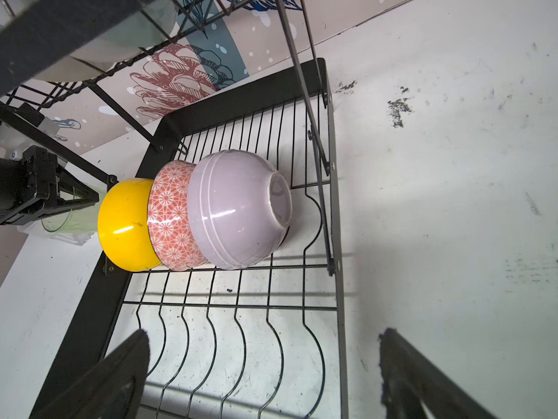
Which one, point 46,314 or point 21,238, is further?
point 21,238

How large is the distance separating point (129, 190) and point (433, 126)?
0.353m

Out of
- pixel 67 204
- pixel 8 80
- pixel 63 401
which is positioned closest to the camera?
pixel 63 401

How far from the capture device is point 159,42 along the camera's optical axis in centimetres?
16.5

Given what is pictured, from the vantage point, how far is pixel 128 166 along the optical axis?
0.503 metres

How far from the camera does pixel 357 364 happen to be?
20.4 cm

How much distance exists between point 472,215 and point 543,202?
50 millimetres

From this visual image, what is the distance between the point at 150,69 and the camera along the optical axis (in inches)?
19.86

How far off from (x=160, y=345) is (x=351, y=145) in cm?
33.0

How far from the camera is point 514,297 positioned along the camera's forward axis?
0.625 ft

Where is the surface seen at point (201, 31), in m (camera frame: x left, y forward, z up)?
(0.155, 0.454, 0.331)

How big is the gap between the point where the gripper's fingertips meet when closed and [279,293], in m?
0.161

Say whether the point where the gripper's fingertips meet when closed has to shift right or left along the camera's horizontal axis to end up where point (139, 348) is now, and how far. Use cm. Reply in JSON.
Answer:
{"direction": "left", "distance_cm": 4.6}

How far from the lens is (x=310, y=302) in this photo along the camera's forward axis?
0.782 ft

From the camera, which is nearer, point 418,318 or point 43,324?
point 418,318

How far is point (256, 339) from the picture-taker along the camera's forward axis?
0.239 meters

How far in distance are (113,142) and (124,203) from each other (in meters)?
0.463

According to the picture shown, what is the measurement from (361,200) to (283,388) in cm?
19.1

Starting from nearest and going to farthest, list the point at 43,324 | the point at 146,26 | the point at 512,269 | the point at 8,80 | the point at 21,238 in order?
the point at 8,80
the point at 146,26
the point at 512,269
the point at 43,324
the point at 21,238

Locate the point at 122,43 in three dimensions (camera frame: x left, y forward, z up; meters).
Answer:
(0.103, 0.147, 0.102)

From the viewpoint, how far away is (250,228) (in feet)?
0.641

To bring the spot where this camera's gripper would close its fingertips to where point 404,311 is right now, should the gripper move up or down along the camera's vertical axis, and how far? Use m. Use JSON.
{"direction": "down", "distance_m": 0.033}

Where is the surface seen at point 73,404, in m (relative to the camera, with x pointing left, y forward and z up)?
(0.053, 0.058, -0.047)

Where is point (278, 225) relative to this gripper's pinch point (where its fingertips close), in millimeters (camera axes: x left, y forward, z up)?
(-6, 113, 36)

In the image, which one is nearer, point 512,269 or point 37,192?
point 512,269

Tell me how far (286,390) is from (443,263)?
17.4 centimetres

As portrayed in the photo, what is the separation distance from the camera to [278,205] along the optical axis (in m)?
0.211
